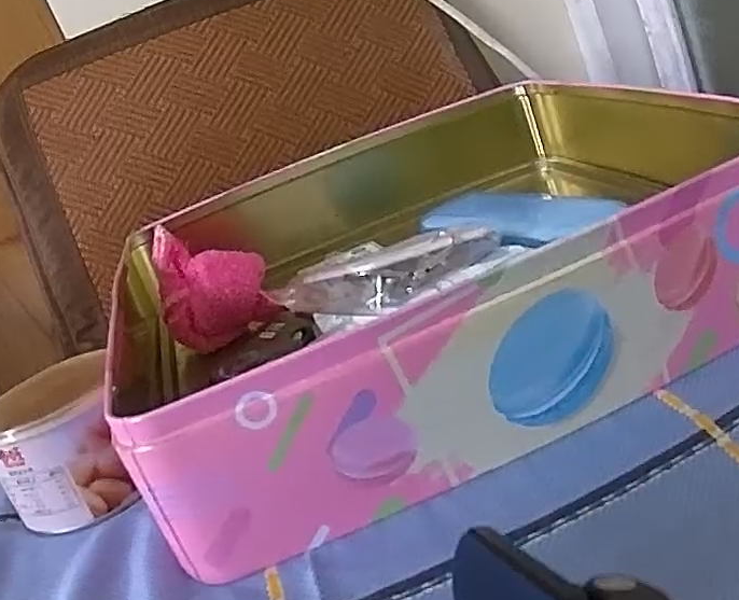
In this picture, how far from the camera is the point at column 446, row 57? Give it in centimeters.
59.7 cm.
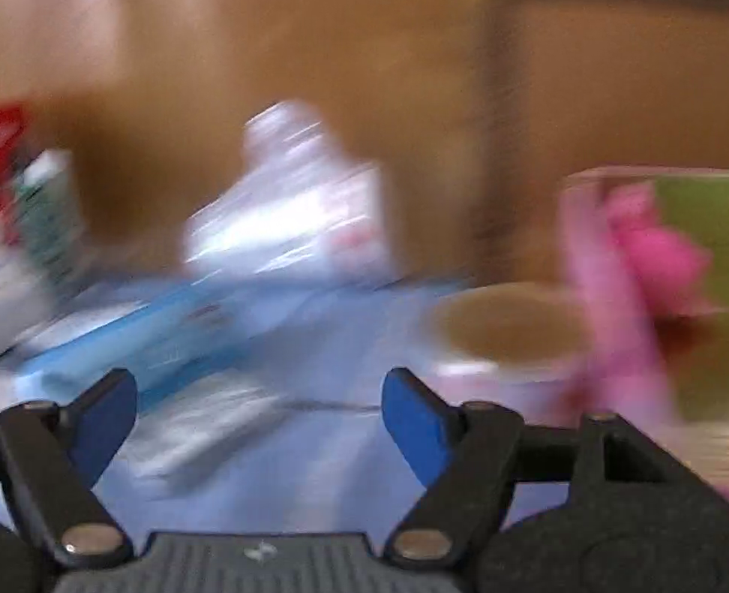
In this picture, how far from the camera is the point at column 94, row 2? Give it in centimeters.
44.9 cm.
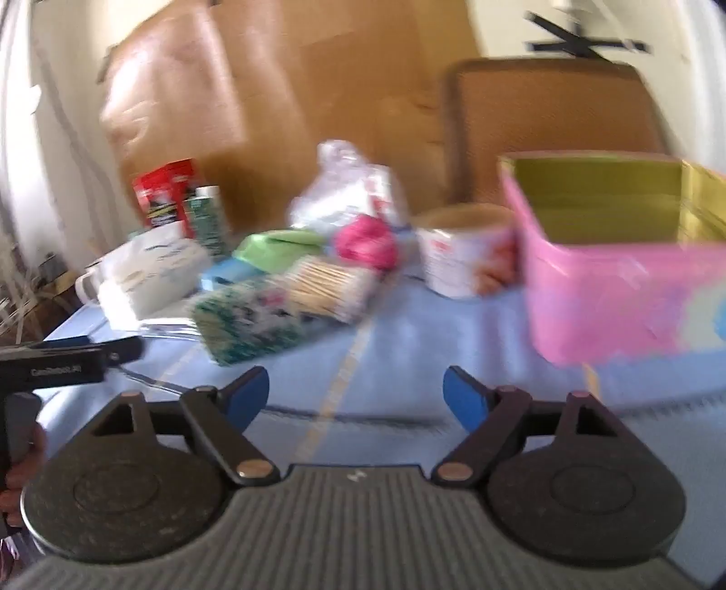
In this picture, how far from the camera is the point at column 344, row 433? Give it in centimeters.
16.3 cm.
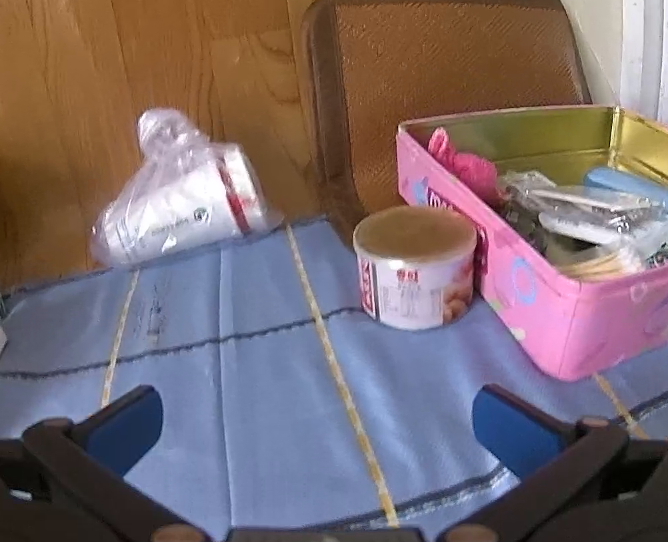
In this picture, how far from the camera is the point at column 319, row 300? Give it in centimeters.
37.3 cm.
